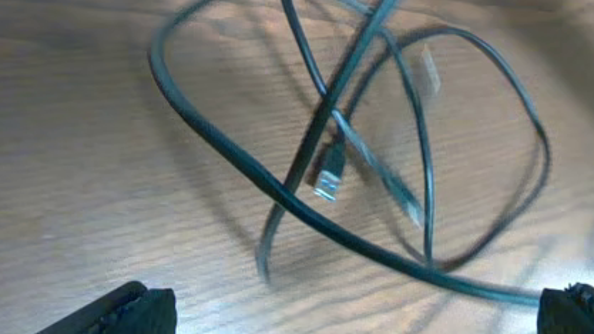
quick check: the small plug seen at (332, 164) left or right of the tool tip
left

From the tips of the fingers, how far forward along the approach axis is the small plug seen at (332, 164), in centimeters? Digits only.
17.5

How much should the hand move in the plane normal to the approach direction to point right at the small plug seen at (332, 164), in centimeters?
1.6 to the left; 5.9 down

